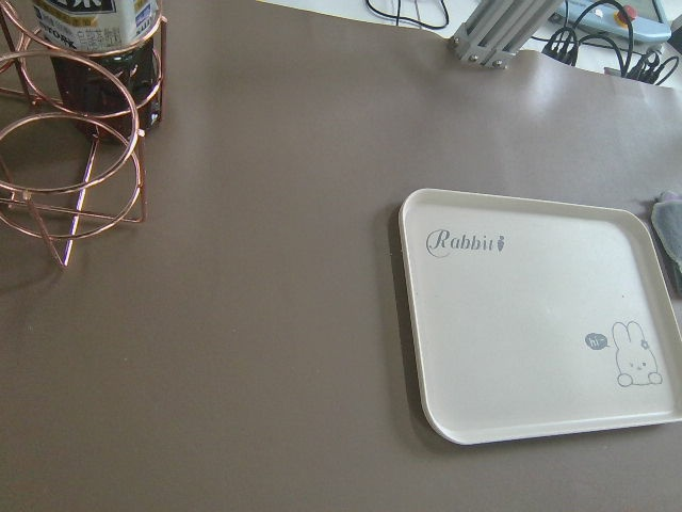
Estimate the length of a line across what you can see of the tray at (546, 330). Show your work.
True span ≈ 22.1 cm
Edges: (531, 200), (557, 433)
Span in pixels = √((557 − 531)² + (433 − 200)²) = 234 px
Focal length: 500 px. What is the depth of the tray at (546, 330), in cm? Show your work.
Distance = focal length × true span / span in pixels = 500 × 22.1 / 234 = 47.2 cm
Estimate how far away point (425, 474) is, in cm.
37.2
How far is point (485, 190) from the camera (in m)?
0.494
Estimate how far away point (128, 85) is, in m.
0.321
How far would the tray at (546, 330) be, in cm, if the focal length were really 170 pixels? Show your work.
Distance = focal length × true span / span in pixels = 170 × 22.1 / 234 = 16.1 cm
